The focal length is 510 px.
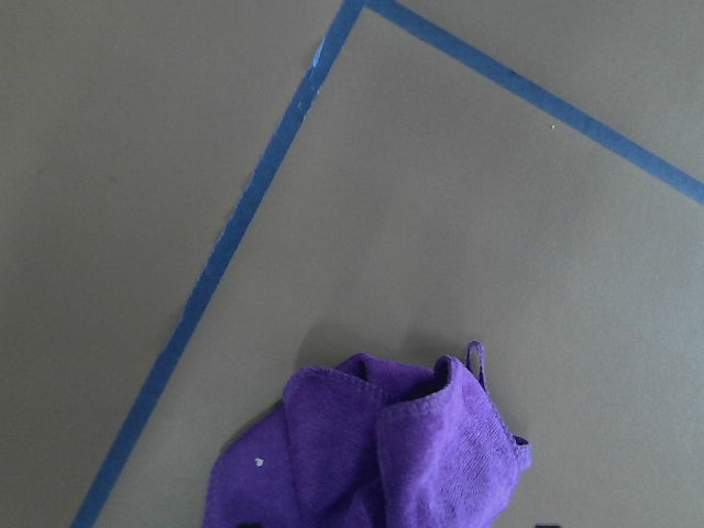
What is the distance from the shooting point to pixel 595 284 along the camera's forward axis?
27.8 cm

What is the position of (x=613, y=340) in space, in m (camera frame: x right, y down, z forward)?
(0.144, 0.043, 0.281)

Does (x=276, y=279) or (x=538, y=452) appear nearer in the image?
(x=276, y=279)

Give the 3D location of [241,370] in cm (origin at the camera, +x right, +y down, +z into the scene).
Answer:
(-5.7, 5.5, 25.9)

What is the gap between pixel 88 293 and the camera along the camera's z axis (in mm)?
248

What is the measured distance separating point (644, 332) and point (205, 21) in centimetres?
28.3

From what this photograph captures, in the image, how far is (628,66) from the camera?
0.888 ft

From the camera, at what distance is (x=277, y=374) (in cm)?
26.1

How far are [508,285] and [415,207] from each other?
0.066m

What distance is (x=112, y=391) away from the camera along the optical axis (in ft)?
0.828

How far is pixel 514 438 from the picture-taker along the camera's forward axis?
27.0 cm

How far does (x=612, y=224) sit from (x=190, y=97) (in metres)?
0.229

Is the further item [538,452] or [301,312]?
[538,452]

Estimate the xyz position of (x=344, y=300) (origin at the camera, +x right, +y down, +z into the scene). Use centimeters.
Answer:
(-0.4, 2.0, 26.2)

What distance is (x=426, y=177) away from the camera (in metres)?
0.262

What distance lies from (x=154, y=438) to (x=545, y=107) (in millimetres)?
263

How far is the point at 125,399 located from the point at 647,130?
30.7cm

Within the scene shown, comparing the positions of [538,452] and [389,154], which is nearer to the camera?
[389,154]

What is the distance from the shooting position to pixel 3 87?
0.777 ft

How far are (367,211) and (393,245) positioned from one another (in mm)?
22

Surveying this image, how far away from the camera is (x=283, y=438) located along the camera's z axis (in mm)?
252
